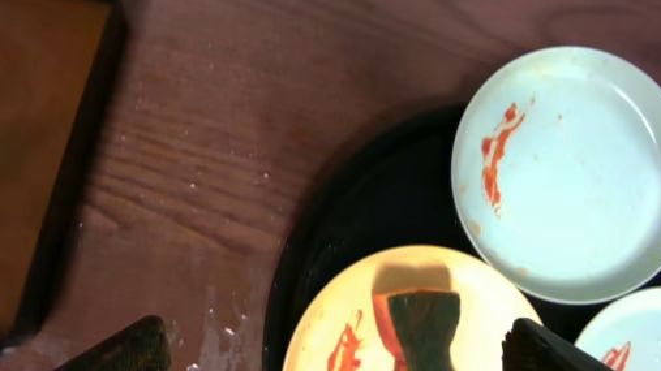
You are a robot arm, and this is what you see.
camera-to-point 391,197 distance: 12 inches.
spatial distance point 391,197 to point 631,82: 8 inches.
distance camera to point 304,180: 12 inches.
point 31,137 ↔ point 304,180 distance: 7 inches.
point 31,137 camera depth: 12 inches.
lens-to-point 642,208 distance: 12 inches.
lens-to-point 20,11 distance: 12 inches.
